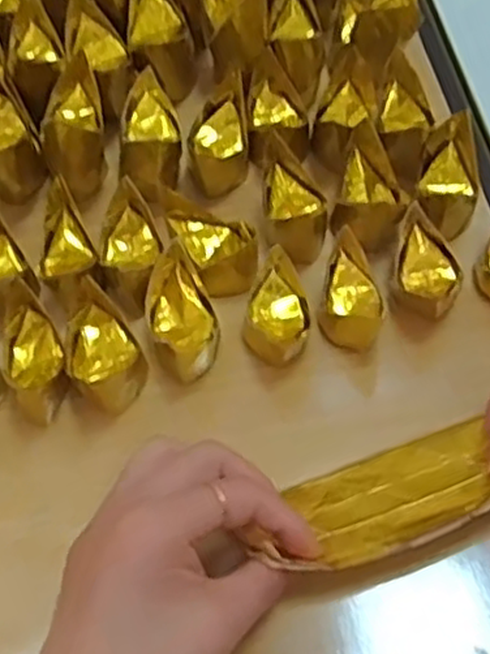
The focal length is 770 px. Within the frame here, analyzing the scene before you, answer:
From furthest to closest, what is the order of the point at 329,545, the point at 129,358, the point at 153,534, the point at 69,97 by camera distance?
the point at 69,97 → the point at 129,358 → the point at 329,545 → the point at 153,534

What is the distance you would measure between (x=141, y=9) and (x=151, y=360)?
0.209m

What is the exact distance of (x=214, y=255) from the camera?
38.6 cm

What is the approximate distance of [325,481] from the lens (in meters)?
0.332

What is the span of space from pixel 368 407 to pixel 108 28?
26.0 cm

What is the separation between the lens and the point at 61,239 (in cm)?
39.0

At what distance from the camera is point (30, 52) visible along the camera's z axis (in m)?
0.434

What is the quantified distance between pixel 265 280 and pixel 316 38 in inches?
5.97

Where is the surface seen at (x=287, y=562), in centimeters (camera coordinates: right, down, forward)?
(1.6, 8.8, 28.5)

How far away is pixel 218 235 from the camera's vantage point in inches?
15.48

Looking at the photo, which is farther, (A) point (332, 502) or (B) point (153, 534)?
(A) point (332, 502)

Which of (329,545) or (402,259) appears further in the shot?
(402,259)

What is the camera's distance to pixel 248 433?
1.230ft

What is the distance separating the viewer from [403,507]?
30.9cm

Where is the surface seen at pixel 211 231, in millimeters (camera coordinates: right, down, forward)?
(-17, -49, 396)

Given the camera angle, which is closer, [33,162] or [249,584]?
[249,584]

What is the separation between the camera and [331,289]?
1.223 feet

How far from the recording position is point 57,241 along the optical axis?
0.391m

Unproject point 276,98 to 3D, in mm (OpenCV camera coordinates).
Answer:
(18, -128, 432)

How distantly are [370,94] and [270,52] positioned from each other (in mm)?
60

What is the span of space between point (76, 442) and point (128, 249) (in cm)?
9.9

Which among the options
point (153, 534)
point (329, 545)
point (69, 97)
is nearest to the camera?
point (153, 534)

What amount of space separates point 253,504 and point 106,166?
0.240 metres
